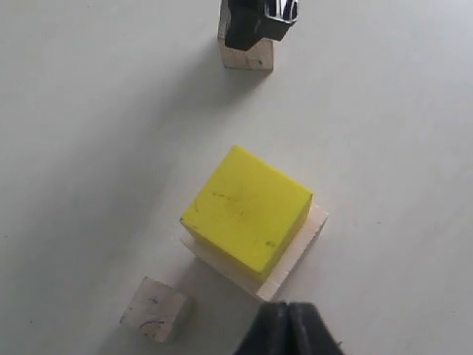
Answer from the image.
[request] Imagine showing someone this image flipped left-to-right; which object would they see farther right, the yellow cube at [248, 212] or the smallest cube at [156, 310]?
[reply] The smallest cube
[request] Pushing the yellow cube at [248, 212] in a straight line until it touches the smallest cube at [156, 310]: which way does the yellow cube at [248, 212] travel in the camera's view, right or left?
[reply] Left
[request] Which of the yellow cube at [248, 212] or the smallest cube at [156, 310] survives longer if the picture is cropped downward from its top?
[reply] The smallest cube
